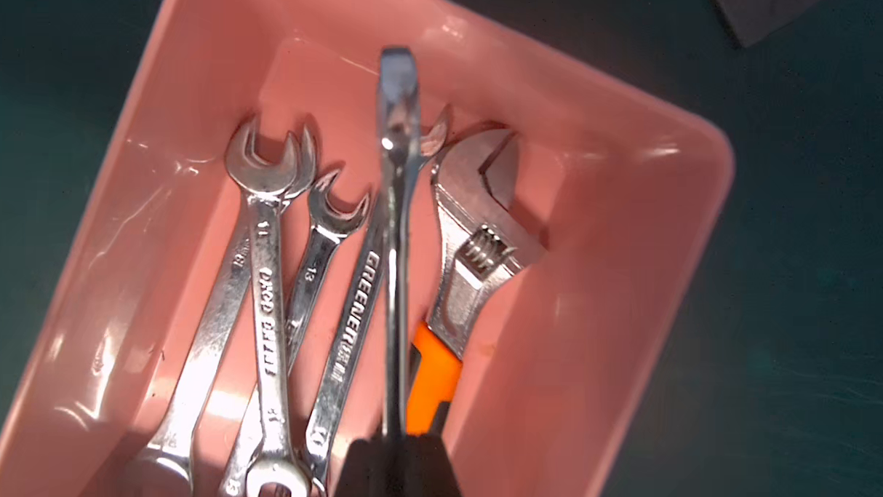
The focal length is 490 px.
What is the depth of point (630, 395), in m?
0.14
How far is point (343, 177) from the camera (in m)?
0.21
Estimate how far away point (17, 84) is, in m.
0.21
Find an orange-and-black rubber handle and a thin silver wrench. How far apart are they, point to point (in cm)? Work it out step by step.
Orange-and-black rubber handle: pixel (440, 367), depth: about 21.2 cm
Thin silver wrench: pixel (265, 178), depth: about 20.4 cm
Gap in the image plane: about 10.6 cm
Depth gap = 21.2 - 20.4 = 0.8 cm
Straight-line distance = sqrt(gap in the image plane^2 + depth gap^2) = sqrt(10.6^2 + 0.8^2) = 10.6 cm
